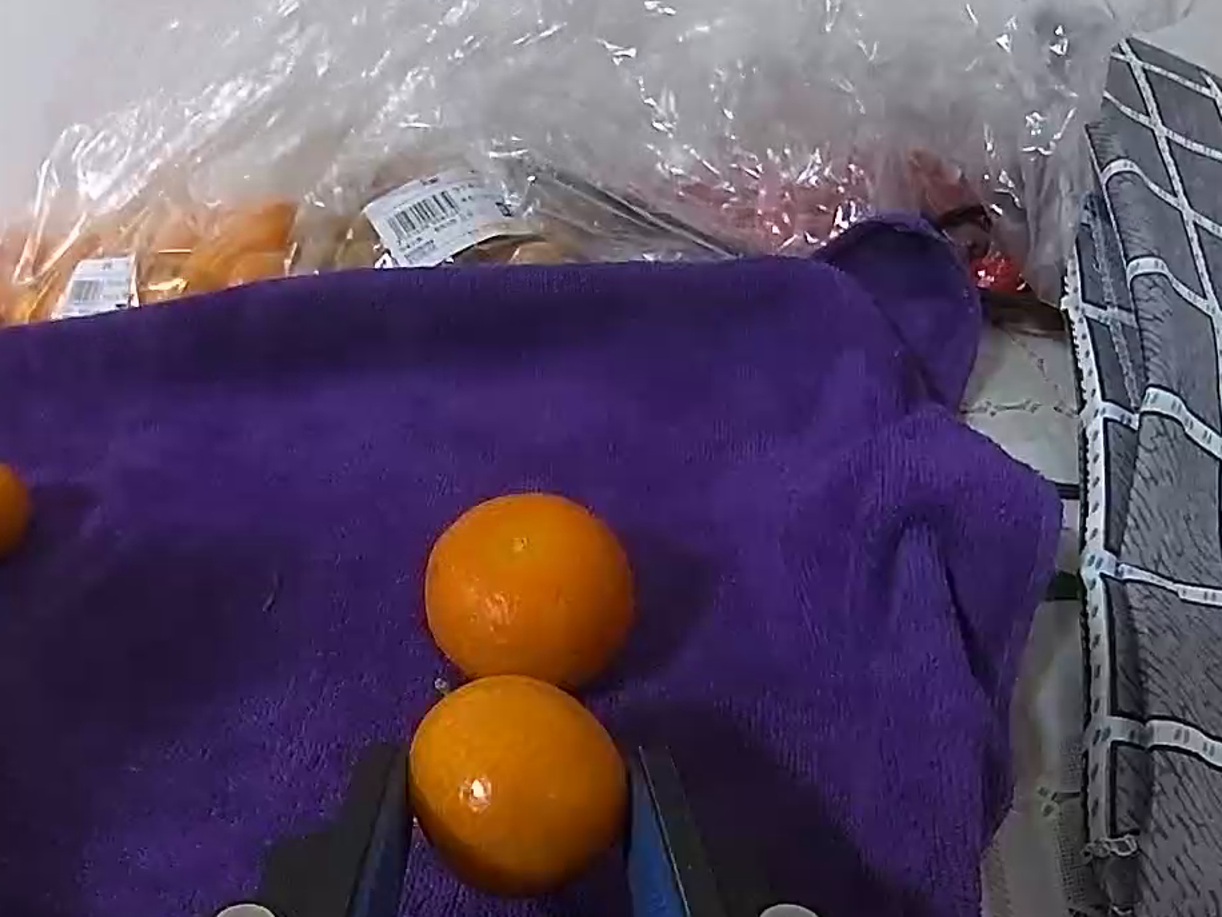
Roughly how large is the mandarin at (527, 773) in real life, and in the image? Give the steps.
Real span ≈ 2.9 cm
Endpoints: (433, 846), (597, 720)
Span in pixels = √((597 − 433)² + (846 − 720)²) = 207 px
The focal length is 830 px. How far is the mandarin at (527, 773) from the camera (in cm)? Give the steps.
Distance = focal length × real span ÷ span in pixels = 830 × 2.9 ÷ 207 = 11.6 cm
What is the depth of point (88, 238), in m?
0.33
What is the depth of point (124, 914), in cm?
13.8
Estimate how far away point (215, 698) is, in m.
0.17
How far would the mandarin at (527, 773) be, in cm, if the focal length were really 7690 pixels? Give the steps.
Distance = focal length × real span ÷ span in pixels = 7690 × 2.9 ÷ 207 = 107.7 cm
